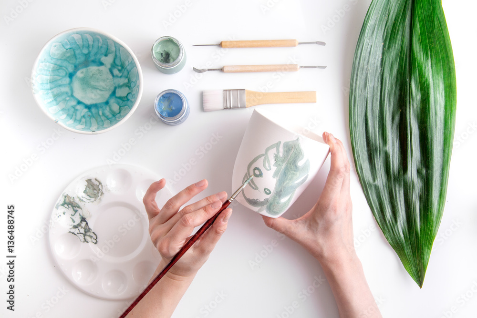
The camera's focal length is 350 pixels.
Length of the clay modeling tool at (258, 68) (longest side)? Approx. 17.2 centimeters
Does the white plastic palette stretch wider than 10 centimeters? Yes
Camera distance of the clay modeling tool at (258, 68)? Approx. 45.3 centimeters
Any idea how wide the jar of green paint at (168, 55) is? Approx. 4.1 centimeters
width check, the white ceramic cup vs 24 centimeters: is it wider No
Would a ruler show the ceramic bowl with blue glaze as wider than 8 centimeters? Yes
